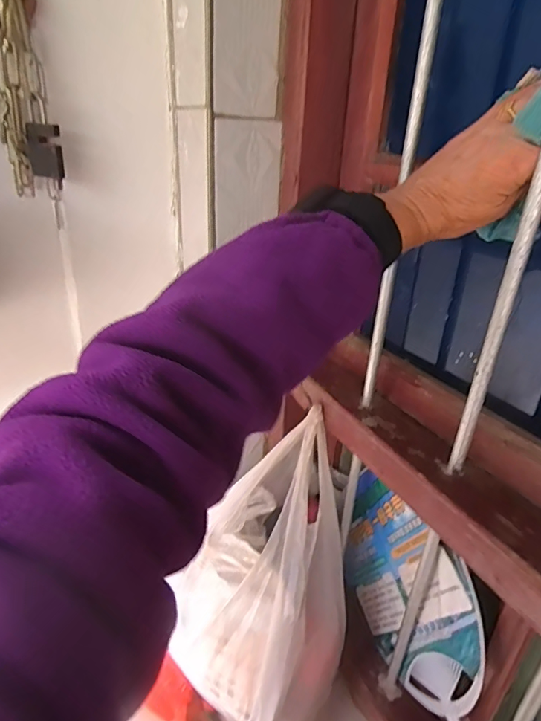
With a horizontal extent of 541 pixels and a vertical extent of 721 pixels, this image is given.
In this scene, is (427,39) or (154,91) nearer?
(427,39)

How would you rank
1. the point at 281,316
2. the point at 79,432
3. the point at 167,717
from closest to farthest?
the point at 79,432
the point at 281,316
the point at 167,717

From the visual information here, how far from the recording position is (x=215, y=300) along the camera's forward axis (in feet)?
0.77

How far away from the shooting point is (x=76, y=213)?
21.12 inches

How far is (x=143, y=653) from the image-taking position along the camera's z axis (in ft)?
0.58

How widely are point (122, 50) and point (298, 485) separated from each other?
1.765ft

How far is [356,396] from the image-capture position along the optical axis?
528mm

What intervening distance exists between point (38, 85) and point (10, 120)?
47 mm

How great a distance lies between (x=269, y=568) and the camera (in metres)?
0.51

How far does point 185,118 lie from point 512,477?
511 mm

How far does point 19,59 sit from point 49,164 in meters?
0.10

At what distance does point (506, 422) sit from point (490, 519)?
0.10m

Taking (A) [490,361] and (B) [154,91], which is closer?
(A) [490,361]

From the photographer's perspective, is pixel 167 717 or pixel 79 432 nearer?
pixel 79 432

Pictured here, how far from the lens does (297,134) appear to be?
0.48 metres

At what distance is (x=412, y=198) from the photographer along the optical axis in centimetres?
32.5

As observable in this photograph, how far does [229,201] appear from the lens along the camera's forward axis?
1.636ft

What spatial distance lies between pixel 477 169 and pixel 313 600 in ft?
1.52

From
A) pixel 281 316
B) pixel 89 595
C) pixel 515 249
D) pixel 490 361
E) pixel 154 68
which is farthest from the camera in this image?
pixel 154 68

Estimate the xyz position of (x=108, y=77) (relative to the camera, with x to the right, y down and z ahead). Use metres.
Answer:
(-0.186, -0.326, 0.495)

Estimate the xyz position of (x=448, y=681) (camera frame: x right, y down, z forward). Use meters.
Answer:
(0.191, 0.345, 0.494)

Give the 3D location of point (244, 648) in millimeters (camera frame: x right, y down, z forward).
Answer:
(-29, 318, 505)

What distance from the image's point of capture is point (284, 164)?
511mm
